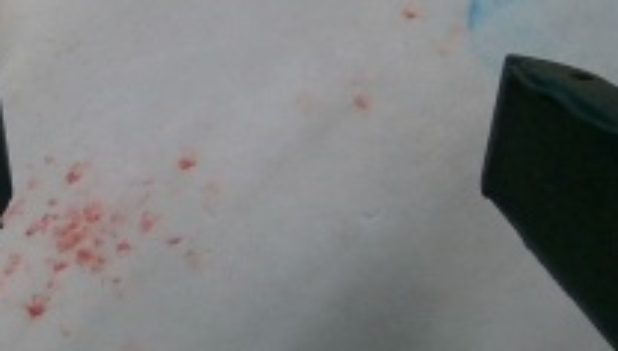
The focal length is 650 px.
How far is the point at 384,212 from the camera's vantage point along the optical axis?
14.5 cm

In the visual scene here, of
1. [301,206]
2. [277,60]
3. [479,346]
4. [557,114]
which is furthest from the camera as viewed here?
[277,60]

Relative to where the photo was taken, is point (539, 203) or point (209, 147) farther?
point (209, 147)

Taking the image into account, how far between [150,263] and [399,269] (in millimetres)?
57

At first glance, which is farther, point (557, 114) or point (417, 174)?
point (417, 174)

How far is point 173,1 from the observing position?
192mm

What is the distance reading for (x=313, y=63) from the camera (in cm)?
16.9

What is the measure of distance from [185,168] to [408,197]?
0.06 m

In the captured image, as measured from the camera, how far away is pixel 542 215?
0.09m

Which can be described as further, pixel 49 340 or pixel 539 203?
pixel 49 340

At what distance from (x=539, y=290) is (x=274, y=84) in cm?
7.8

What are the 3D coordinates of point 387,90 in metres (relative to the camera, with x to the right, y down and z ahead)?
(0.018, -0.021, 0.160)

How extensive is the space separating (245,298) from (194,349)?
0.050ft

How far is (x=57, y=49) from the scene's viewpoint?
19.3cm

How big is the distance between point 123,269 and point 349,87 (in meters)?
0.07

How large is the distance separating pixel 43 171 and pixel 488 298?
0.381 feet

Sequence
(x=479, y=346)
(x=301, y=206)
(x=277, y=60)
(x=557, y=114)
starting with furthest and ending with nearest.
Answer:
1. (x=277, y=60)
2. (x=301, y=206)
3. (x=479, y=346)
4. (x=557, y=114)

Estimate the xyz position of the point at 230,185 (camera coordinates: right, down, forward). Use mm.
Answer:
(-19, 2, 156)

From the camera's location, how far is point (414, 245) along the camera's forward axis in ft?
0.46

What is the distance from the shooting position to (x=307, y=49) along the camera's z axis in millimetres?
172

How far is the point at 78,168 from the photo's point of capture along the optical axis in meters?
0.17

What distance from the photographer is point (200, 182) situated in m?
0.16

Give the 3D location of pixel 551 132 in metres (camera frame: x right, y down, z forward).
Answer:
(0.031, -0.006, 0.089)
